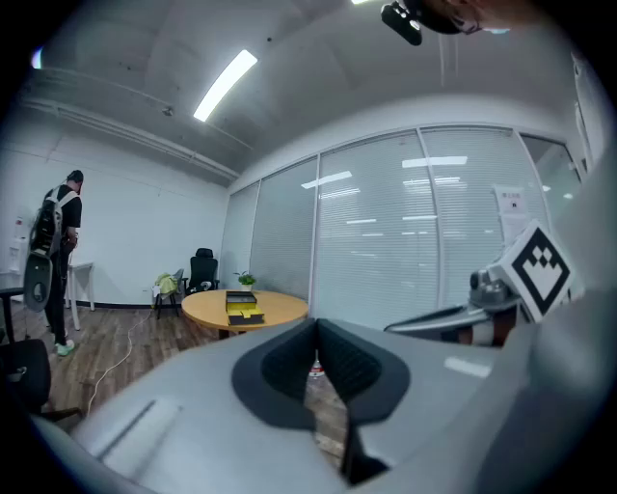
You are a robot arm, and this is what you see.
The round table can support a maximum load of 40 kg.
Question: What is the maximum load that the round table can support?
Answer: The round table can support a maximum load of 40 kg.

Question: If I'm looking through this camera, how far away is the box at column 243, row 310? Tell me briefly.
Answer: 87 cm or so.

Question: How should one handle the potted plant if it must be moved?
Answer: Hold it by the pot and keep it upright.

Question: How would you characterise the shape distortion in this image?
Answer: Strong fisheye distortion with dark corners.

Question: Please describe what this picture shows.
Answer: The picture is a wide-angle view past a gripper into an office room with a round wooden table, chairs, a glass partition with blinds, and a person standing at the left.

